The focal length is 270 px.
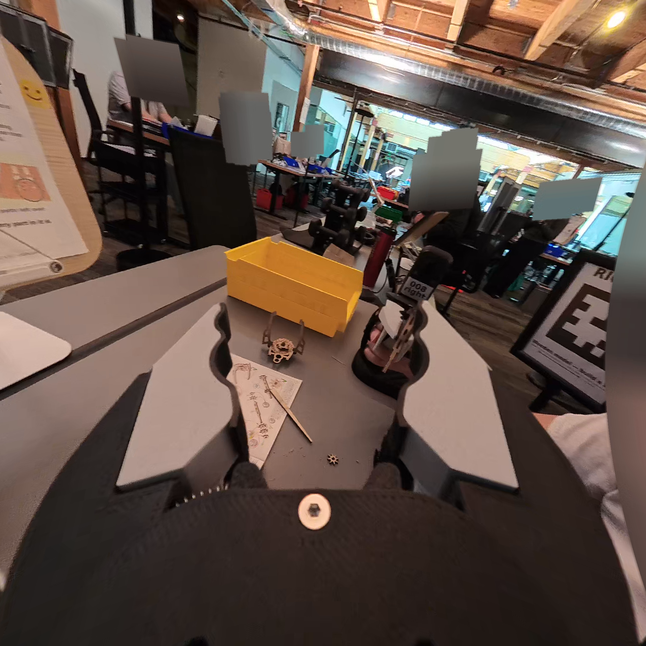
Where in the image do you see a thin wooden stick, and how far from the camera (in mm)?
(290,414), 394 mm

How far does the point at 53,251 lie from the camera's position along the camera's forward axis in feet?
1.014

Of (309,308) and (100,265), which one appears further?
(100,265)

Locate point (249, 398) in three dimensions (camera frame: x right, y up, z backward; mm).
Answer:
(-109, -112, -399)

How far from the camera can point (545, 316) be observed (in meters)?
0.709

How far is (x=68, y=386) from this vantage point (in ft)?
1.113

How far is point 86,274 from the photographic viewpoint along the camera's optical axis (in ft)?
5.713

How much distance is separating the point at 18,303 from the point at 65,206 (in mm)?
234

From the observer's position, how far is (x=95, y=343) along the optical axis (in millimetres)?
407

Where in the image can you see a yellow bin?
[293, 279]

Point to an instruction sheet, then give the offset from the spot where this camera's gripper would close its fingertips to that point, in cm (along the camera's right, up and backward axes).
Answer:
[265, 402], offset (-8.4, -13.2, -25.0)

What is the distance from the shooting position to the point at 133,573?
4.3 cm

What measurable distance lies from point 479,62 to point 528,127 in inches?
54.32

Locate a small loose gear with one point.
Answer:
(333, 459)

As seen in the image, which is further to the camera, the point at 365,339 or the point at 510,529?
the point at 365,339

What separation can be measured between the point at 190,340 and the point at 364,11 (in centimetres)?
678.0

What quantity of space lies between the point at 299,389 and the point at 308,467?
130 mm

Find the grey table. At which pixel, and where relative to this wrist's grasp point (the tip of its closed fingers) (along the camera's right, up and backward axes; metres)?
(332,419), offset (0.015, -0.162, -0.261)

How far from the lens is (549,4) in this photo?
11.764 feet

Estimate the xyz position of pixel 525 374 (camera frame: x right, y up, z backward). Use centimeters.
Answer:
(170.0, -43.1, -227.6)

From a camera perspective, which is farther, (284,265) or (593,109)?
(593,109)

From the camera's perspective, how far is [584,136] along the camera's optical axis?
4600 millimetres
